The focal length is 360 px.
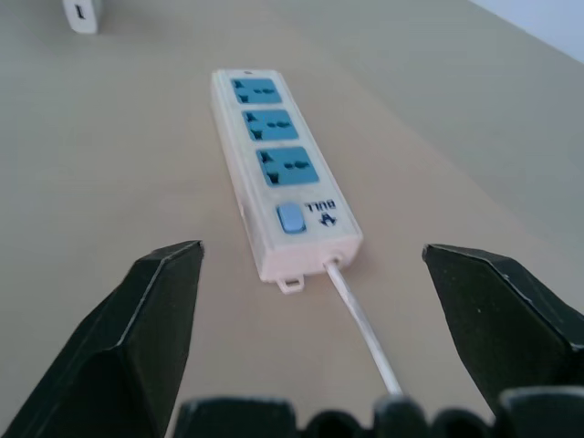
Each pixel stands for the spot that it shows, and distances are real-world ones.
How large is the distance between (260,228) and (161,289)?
0.13 metres

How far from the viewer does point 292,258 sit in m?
0.20

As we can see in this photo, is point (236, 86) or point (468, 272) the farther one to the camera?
point (236, 86)

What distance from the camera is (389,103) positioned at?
0.35 m

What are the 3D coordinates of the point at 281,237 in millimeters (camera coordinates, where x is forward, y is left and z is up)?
(192, 3, -10)

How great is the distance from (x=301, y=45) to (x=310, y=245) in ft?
0.91

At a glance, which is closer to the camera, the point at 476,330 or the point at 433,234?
the point at 476,330

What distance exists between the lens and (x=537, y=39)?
1.659 feet

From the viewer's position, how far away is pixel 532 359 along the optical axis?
63 mm

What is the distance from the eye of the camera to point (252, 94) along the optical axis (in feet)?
0.86

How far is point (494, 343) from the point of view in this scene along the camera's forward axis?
0.07 meters

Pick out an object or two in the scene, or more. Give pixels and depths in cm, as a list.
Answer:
- strip (280, 185): 21.3 cm

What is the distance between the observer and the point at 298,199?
0.684 feet

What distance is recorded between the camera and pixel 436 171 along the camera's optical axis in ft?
1.00

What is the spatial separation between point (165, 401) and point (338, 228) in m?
0.14

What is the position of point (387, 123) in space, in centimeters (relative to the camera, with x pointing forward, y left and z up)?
(33.1, -9.2, 8.8)

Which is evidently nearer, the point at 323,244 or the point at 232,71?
the point at 323,244

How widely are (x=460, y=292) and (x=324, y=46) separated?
0.36 metres
